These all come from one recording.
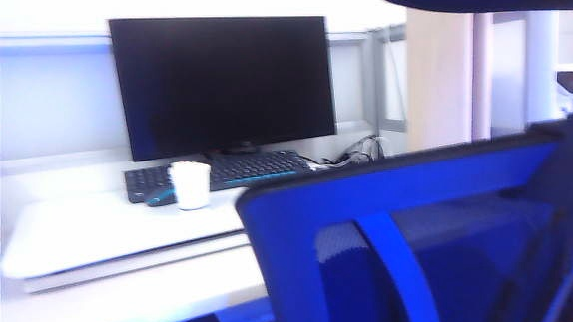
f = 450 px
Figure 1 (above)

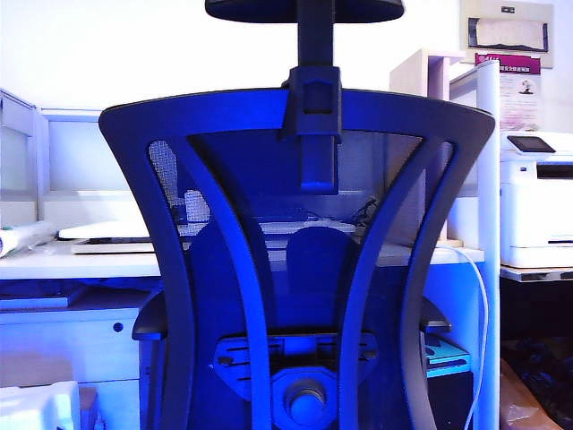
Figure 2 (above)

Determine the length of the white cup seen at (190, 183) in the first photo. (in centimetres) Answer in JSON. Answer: {"result_cm": 10.2}
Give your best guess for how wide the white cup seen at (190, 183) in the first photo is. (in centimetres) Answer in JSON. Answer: {"result_cm": 7.2}
